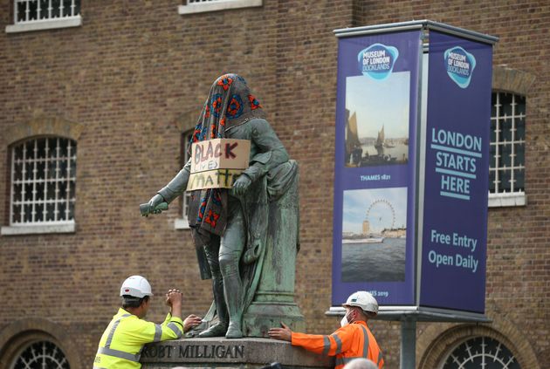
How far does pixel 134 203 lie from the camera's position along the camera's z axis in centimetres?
2489

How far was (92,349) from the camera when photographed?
24.8 meters

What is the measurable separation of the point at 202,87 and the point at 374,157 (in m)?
7.78

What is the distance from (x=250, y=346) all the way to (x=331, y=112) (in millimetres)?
12038

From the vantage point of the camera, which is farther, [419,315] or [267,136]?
[419,315]

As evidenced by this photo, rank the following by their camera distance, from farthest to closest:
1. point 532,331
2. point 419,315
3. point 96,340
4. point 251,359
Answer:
point 96,340 → point 532,331 → point 419,315 → point 251,359

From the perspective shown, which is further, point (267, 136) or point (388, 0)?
point (388, 0)

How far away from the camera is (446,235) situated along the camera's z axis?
55.9 feet

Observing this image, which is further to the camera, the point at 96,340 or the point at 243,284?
the point at 96,340

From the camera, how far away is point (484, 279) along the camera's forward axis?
17.5 metres

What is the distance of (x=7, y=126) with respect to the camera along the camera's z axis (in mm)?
26297

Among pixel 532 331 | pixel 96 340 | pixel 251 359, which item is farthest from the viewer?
pixel 96 340

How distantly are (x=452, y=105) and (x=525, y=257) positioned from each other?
14.4 feet

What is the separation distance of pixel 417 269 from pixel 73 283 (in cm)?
1002

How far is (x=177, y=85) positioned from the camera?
24719 millimetres

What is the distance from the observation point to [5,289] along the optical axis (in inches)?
1022

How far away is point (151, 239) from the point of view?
2472 cm

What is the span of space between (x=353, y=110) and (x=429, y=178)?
1348mm

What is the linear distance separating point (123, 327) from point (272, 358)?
119 cm

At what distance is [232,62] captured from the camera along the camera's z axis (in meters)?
24.3

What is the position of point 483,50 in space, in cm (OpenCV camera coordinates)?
(247, -160, 1775)

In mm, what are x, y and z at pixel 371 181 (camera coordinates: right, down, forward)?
(1114, -30, 17250)

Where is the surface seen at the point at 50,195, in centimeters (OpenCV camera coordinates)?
(-390, 20, 2594)
